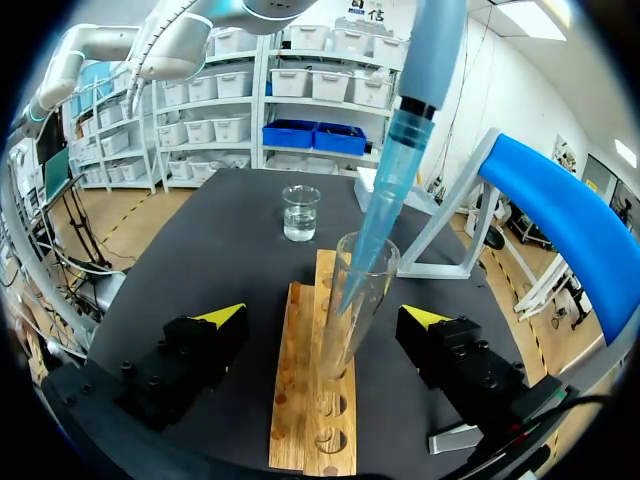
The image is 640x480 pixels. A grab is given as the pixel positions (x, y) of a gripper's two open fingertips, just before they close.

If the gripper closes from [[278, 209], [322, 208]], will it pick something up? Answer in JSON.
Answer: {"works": true}

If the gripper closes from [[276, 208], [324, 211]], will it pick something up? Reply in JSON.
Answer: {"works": true}

